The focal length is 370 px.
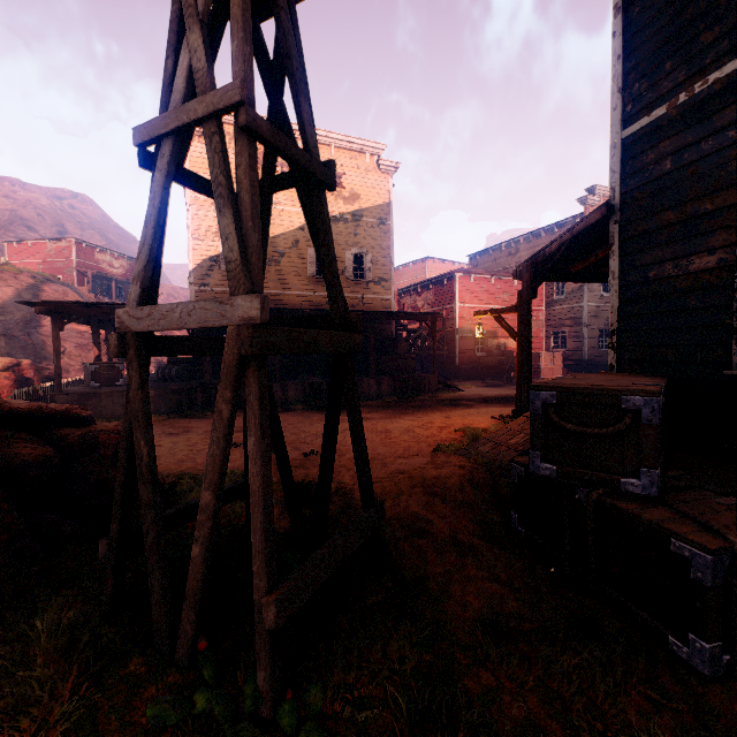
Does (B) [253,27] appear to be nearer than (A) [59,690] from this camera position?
No

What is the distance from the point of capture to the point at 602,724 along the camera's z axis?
206cm

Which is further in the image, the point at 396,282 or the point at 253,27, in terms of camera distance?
the point at 396,282

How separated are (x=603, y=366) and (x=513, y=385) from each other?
10185 mm

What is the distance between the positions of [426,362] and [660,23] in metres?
23.5

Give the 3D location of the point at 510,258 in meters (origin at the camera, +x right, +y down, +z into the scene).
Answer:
(11.97, -9.26, 31.02)

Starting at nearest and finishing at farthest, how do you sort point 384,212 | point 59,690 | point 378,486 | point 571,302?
point 59,690 → point 378,486 → point 384,212 → point 571,302

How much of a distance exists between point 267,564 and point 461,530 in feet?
8.35

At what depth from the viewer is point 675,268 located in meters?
4.55

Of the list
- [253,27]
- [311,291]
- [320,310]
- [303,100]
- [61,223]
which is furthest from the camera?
[61,223]

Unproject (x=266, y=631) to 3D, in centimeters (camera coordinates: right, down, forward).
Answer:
(-60, 156, 218)

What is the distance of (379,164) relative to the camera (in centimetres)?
1933

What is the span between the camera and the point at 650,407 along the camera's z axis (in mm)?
2904

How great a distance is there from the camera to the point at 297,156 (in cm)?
283

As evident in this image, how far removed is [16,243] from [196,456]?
49103 millimetres

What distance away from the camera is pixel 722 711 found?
212 cm

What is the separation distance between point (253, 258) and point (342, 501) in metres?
3.20

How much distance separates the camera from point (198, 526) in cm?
243

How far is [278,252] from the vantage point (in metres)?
17.6

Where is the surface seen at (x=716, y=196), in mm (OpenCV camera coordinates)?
(3888, -1922, 4113)

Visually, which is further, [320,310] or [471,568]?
[320,310]

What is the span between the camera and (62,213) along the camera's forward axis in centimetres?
7162

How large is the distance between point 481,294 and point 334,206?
11.9 meters
